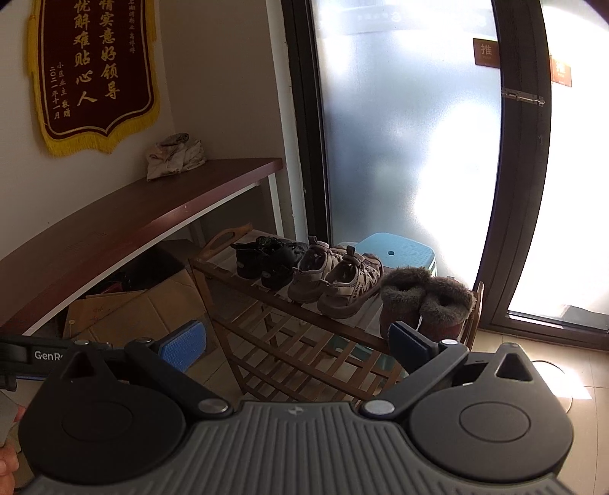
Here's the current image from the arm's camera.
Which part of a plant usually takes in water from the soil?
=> The roots
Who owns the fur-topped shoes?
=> The photo can't tell me who owns them.
Estimate how far from the lens the light blue stool at pixel [396, 253] is. Round it.
=> approx. 99 centimeters
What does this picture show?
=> It shows an indoor entryway with pairs of shoes on a rack beside a frosted glass door, seen from behind a black gripper.
Which is closest to the camera between the surface at [455, 180] and the surface at [378, 197]?
=> the surface at [455, 180]
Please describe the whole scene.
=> Several pairs of shoes sit on top of a slatted rack near a frosted glass door, with a light blue stool behind them. On the left there is a long reddish-brown counter with cardboard underneath, and a dark red banner with yellow fringe hangs on the wall above it. Part of a black gripper fills the bottom of the view.
Roughly how far is the surface at [56, 179] from the light blue stool at pixel [396, 253] in the actual scene? Round it.
=> approx. 148 centimeters
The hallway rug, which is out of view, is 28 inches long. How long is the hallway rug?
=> The hallway rug is 28 inches long.
